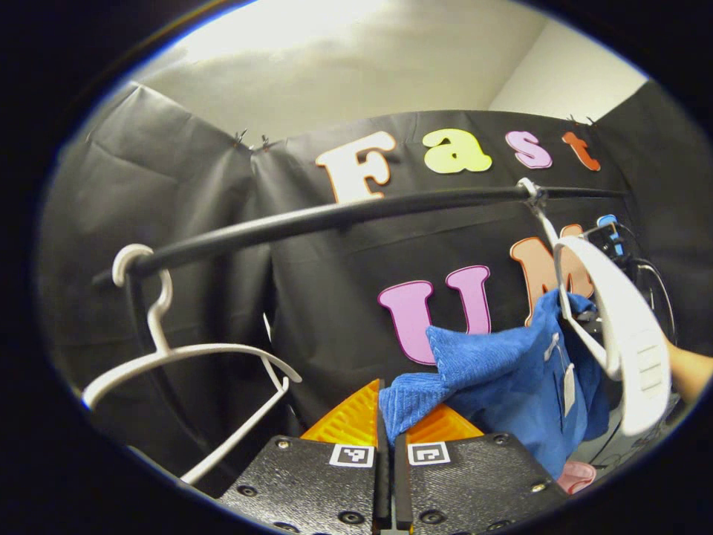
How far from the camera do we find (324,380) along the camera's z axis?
1.837 feet

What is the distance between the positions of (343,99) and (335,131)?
0.807 m

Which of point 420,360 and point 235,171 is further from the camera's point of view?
point 235,171

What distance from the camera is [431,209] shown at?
15.6 cm

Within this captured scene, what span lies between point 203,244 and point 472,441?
176 millimetres

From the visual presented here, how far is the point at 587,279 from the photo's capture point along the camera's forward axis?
492 millimetres

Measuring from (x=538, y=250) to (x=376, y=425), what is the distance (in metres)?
0.687

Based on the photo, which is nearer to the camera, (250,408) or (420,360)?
(250,408)

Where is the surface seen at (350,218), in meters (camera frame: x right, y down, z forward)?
(-0.004, -0.034, 0.142)

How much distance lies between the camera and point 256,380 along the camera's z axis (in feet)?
1.523

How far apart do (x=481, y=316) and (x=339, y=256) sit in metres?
0.417

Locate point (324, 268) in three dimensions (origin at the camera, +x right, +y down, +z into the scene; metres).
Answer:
(-0.085, 0.003, 0.620)

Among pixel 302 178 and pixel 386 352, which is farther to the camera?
pixel 302 178

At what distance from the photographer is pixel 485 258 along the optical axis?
1.854ft

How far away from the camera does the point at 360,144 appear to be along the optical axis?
672 millimetres

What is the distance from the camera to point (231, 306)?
0.475 meters

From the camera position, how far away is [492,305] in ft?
1.788

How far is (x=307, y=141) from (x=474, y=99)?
5.022ft

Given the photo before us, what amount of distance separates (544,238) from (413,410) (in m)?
0.722

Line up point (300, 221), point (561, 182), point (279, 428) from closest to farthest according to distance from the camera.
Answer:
point (300, 221) < point (279, 428) < point (561, 182)

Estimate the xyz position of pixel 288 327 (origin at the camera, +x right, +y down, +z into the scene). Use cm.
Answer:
(-18.3, 17.7, 59.5)

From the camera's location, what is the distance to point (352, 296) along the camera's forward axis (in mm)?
600

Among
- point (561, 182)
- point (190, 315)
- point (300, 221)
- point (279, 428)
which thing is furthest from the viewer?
point (561, 182)
